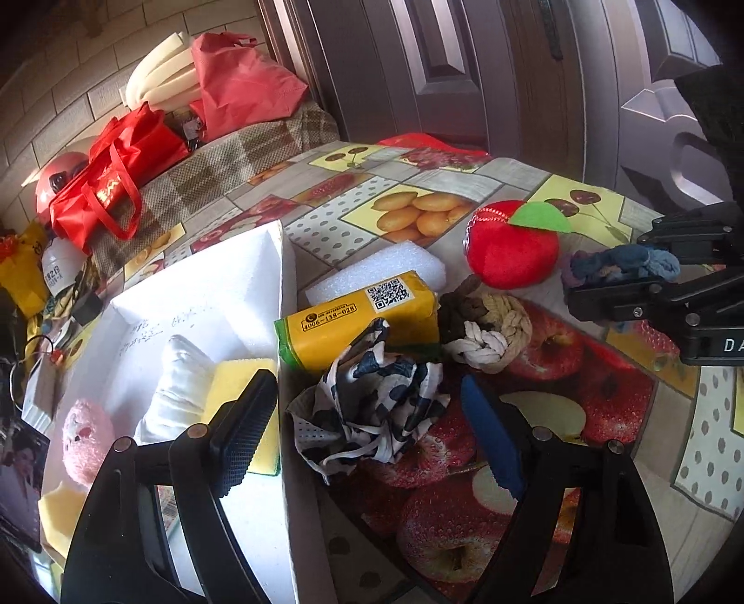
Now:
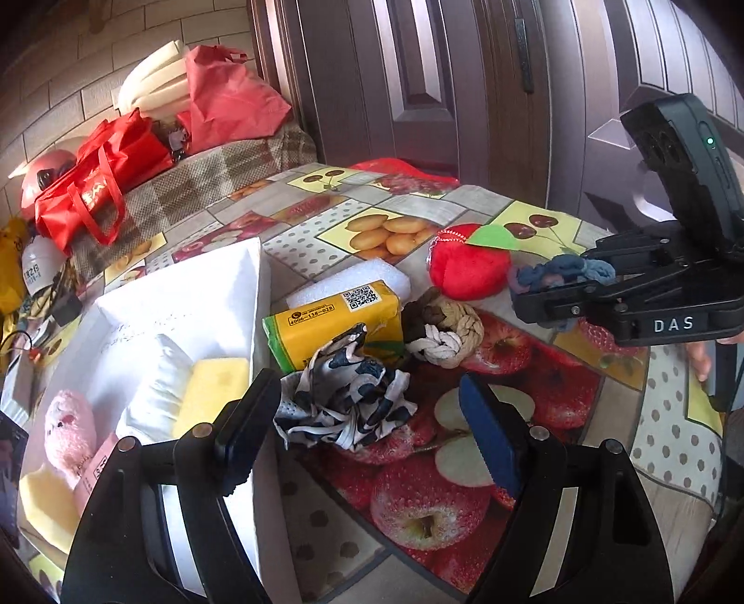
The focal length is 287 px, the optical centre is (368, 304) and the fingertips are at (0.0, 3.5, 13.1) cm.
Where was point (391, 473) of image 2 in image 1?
[421, 499]
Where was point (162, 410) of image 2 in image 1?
[179, 422]
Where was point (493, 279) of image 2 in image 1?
[540, 265]
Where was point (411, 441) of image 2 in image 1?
[446, 461]
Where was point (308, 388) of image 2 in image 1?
[334, 405]
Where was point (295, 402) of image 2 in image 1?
[318, 425]
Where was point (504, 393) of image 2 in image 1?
[551, 402]
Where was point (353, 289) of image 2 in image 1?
[380, 283]
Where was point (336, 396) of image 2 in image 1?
[364, 407]
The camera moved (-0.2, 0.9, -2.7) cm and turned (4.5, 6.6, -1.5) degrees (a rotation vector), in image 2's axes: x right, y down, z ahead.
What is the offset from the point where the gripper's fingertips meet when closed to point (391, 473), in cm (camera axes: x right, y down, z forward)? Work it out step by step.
Same point in image 1: (421, 499)
Lens distortion: too large to triangulate
Depth by eye ≈ 12.4 cm
Right of the camera ≈ 1.1 cm
Down from the camera ≈ 8.4 cm
Offset = (right, down, depth) − fingertips = (1.1, 8.4, 12.4) − (0.0, 3.5, 13.1) = (1.1, 4.9, -0.7) cm
Would the fingertips close on that exact spot? no
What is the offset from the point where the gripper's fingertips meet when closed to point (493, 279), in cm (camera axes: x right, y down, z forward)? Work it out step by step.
Same point in image 1: (540, 265)
Lens distortion: too large to triangulate
Depth by eye ≈ 19.0 cm
Right of the camera ≈ 8.9 cm
Down from the camera ≈ -1.8 cm
Offset = (right, down, depth) − fingertips = (8.9, -1.8, 19.0) − (0.0, 3.5, 13.1) = (8.9, -5.3, 5.9) cm
Would the fingertips close on that exact spot? no
